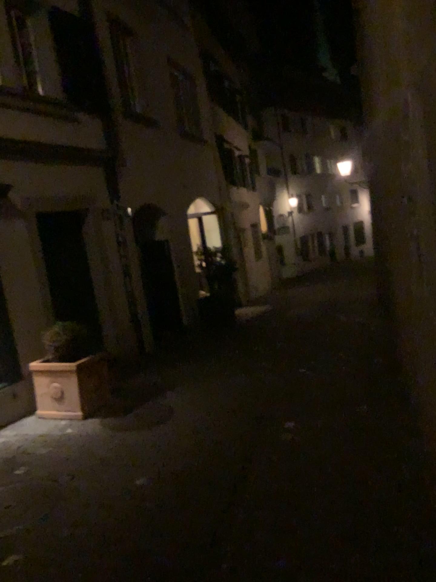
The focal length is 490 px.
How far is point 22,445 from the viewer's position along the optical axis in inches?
169

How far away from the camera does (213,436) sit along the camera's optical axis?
4.03 metres

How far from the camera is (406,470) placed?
297 cm

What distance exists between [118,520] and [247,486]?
0.82 m

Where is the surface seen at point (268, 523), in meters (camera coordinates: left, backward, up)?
(-0.28, -2.71, -1.32)

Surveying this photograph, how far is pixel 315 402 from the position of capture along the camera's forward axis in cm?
449

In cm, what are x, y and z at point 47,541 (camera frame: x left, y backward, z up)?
(97, -280, -147)

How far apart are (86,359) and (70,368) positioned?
0.19m

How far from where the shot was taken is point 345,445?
3.49m

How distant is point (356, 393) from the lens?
453 centimetres

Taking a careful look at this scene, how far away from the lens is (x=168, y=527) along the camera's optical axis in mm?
2777

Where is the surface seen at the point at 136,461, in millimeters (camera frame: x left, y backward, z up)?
(613, -3711, -1342)

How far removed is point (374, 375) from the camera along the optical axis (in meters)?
4.95

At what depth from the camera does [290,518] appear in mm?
2711
